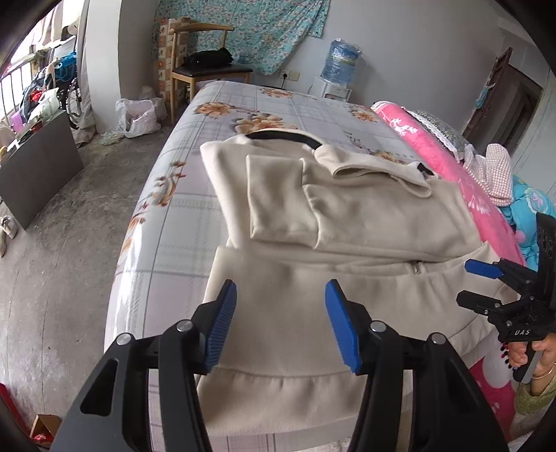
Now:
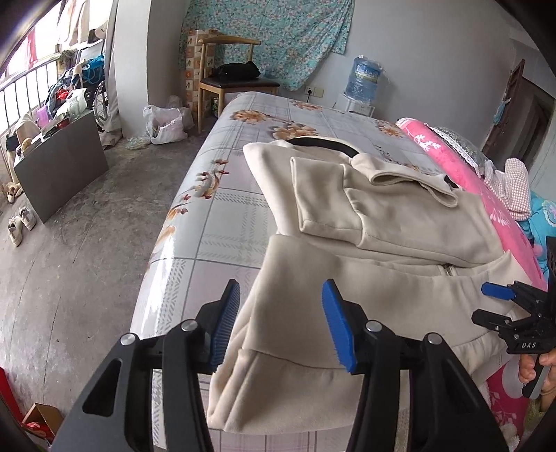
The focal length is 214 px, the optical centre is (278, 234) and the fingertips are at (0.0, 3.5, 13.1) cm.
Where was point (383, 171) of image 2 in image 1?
[347, 164]
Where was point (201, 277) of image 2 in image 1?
[158, 289]
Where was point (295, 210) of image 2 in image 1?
[247, 215]
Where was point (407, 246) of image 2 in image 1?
[369, 246]
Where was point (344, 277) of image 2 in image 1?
[294, 285]
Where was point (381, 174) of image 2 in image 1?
[344, 168]
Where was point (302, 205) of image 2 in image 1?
[254, 210]
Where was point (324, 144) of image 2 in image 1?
[286, 137]
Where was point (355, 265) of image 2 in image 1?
[307, 272]
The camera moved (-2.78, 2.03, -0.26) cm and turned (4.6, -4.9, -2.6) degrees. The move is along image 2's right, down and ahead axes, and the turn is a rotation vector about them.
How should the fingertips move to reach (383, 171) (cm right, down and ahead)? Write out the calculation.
In image 1: (347, 164)
Lens distortion: too large to triangulate
Depth ≈ 24.5 cm
Right of the camera ≈ 13.7 cm
Down from the camera ≈ -8.1 cm
From the fingertips = (right, down, depth) - fingertips = (13.7, -8.1, 24.5) - (0.0, 3.5, 13.1) = (13.7, -11.6, 11.4) cm
Between the fingers? no
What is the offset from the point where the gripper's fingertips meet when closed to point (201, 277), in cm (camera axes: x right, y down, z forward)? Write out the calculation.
In image 1: (158, 289)
Lens distortion: too large to triangulate
Depth ≈ 16.3 cm
Right of the camera ≈ -6.2 cm
Down from the camera ≈ 3.5 cm
From the fingertips = (right, down, depth) - fingertips = (-6.2, 3.5, 16.3) - (0.0, 3.5, 13.1) = (-6.2, 0.0, 3.2) cm
Between the fingers? no
